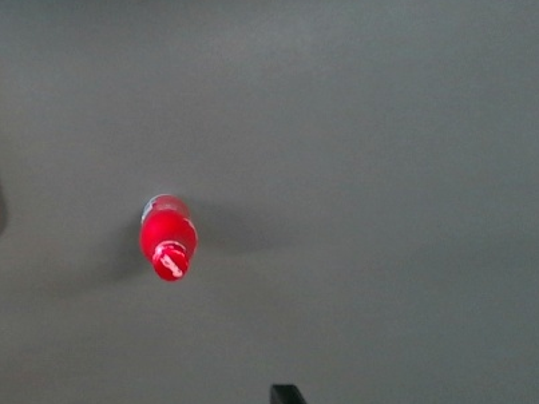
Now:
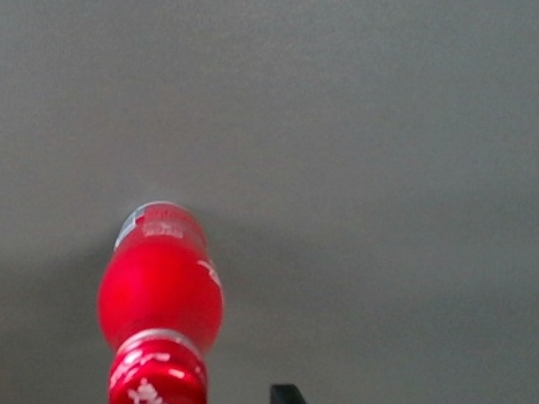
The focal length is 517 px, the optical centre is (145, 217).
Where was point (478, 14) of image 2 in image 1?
[326, 81]
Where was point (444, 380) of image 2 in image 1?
[332, 284]
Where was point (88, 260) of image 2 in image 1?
[126, 230]
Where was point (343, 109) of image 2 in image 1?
[259, 137]
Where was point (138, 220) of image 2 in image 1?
[152, 205]
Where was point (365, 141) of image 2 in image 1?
[273, 153]
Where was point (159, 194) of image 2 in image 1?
[163, 190]
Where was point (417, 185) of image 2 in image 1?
[304, 175]
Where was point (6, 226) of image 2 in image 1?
[79, 214]
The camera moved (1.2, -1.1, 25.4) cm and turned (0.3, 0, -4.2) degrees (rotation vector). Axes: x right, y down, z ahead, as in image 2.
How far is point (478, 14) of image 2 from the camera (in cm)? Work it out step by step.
In image 1: (326, 81)
Lens distortion: small
Without the rotation = (326, 81) rotated by (-0.3, 0, 4.2) degrees = (335, 97)
Shift in x = 335 − 478 = -143 px
Pixels from centre = 335 − 145 = 190 px
Depth = (focal length × move right − pixels from centre × move ahead) / shift = (517 × 1.2 − 190 × 25.4) / (-143) = (620.4 − 4826) / (-143) = -4205.6 / (-143) = 29.4 cm
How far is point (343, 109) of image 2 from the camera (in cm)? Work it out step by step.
In image 1: (259, 137)
Lens distortion: small
Without the rotation = (259, 137) rotated by (-0.3, 0, 4.2) degrees = (264, 148)
Shift in x = 264 − 343 = -79 px
Pixels from centre = 264 − 145 = 119 px
Depth = (focal length × move right − pixels from centre × move ahead) / shift = (517 × 1.2 − 119 × 25.4) / (-79) = (620.4 − 3022.6) / (-79) = -2402.2 / (-79) = 30.4 cm
